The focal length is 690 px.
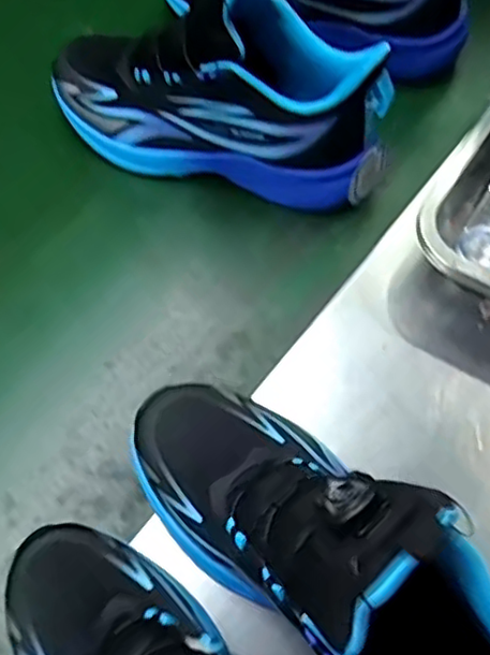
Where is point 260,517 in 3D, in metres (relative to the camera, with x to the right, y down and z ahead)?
(0.007, 0.093, 0.335)

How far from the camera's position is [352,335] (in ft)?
1.631

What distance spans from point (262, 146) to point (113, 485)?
0.272m

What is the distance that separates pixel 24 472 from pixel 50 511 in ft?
0.117

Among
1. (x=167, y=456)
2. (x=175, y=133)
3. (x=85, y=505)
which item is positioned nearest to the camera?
(x=167, y=456)

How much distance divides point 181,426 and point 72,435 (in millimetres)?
122

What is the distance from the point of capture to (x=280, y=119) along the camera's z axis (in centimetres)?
51.0

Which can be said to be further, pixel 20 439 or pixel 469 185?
pixel 469 185

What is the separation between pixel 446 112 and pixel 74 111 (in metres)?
0.331

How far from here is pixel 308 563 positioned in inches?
11.59

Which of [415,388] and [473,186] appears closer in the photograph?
[415,388]

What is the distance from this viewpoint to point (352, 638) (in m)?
0.269

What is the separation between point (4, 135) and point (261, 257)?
26.8 cm

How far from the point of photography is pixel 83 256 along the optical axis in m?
0.551

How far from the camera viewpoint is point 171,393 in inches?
16.15

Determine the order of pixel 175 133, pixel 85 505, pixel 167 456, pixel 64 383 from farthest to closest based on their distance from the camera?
pixel 175 133 → pixel 64 383 → pixel 85 505 → pixel 167 456

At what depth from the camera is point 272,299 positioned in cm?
52.5

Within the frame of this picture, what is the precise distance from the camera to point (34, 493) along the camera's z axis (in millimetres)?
454

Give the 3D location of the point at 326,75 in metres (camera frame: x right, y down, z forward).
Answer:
(0.062, -0.191, 0.540)

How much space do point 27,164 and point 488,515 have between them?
458mm

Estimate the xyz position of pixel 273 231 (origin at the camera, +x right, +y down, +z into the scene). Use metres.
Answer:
(0.023, -0.077, 0.562)

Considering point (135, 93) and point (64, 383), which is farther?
point (135, 93)

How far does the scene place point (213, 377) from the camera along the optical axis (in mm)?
495
